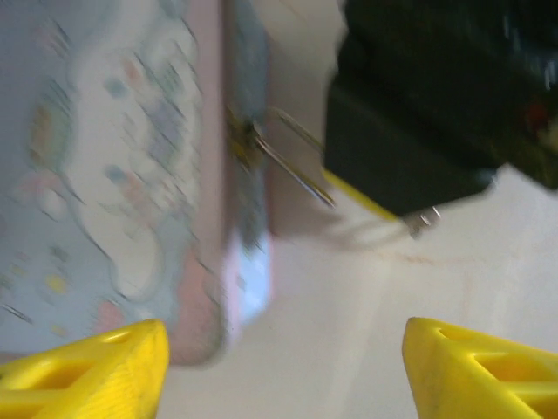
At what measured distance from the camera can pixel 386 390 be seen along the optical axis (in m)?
0.178

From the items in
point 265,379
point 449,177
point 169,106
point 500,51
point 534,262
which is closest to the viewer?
point 500,51

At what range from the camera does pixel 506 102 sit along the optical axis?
0.069m

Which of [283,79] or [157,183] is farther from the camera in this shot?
[283,79]

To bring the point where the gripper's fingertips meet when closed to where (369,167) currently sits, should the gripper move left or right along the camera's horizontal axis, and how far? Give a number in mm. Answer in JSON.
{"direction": "right", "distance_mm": 29}

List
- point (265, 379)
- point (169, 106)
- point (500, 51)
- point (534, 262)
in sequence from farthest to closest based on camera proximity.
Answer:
1. point (265, 379)
2. point (534, 262)
3. point (169, 106)
4. point (500, 51)

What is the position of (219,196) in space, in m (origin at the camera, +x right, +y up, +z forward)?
(-0.022, 0.004, 0.127)

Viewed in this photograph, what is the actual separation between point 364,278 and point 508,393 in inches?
4.96

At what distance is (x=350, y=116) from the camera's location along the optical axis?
0.107 meters

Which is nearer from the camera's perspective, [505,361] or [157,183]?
[505,361]

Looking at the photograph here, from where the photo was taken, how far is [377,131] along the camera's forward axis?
10.5cm

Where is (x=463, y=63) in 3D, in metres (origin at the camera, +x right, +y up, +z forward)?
(0.037, 0.029, 0.069)

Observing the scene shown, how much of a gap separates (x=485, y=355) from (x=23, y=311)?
16.8cm

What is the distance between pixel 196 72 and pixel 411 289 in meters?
0.144

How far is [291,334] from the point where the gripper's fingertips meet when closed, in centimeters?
10.3

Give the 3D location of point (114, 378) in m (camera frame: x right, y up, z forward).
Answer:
(-0.033, -0.033, 0.067)

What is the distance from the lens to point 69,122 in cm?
14.1

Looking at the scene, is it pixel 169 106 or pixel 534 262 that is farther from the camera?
pixel 534 262

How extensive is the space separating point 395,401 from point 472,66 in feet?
0.555

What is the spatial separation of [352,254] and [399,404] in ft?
0.265

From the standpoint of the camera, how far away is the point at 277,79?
197mm

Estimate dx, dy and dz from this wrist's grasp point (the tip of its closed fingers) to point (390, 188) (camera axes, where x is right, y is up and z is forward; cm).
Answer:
(3.7, 4.2, 2.6)

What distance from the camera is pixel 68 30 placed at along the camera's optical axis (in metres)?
0.142

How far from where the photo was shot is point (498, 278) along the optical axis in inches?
6.59

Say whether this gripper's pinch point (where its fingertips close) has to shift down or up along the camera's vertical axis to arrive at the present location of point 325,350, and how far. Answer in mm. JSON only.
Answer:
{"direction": "down", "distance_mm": 42}

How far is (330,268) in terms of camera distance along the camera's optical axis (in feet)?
0.612
